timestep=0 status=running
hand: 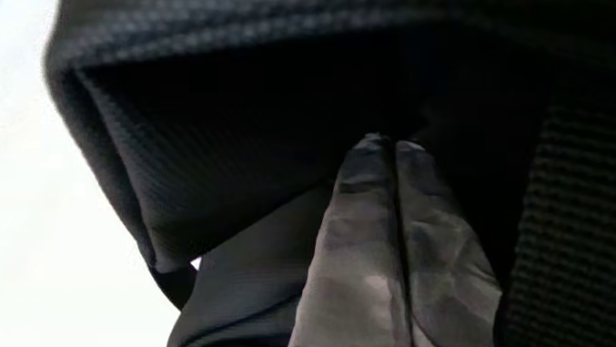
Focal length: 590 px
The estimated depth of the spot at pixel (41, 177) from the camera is 13 in.
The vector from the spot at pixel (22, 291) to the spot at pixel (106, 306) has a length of 2 in.
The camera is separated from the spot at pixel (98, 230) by 12 in.
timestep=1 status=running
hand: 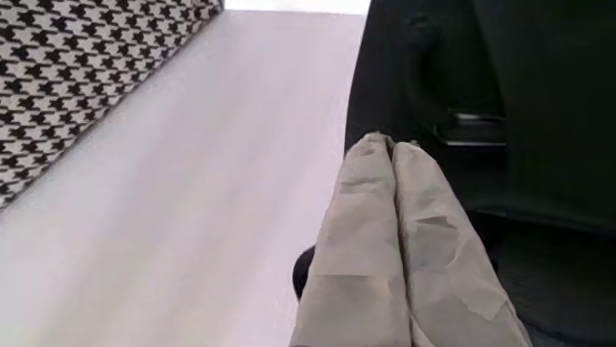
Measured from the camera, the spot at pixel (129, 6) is 25 in away.
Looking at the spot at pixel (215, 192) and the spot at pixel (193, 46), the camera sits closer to the spot at pixel (215, 192).
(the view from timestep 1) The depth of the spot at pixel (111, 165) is 23 in.
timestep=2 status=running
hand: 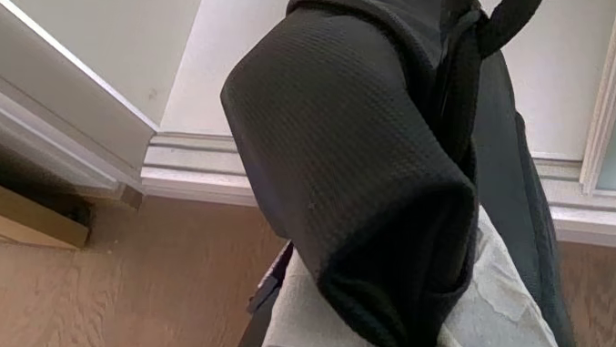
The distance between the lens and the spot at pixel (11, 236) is 45 in.
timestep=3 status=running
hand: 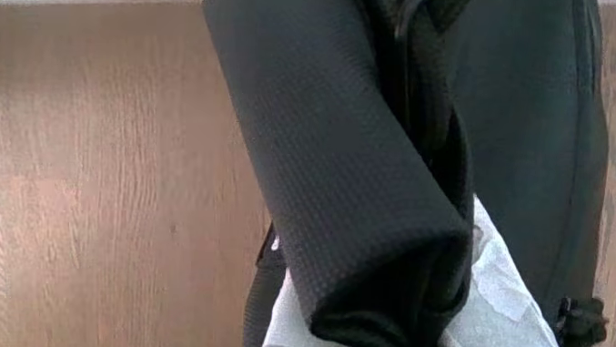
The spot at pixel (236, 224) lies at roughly 29 in from the camera.
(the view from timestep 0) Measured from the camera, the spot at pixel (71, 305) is 11 in away.
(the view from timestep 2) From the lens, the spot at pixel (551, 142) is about 36 in away.
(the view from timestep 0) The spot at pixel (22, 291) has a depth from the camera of 12 in.
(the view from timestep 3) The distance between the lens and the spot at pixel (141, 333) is 32 in.
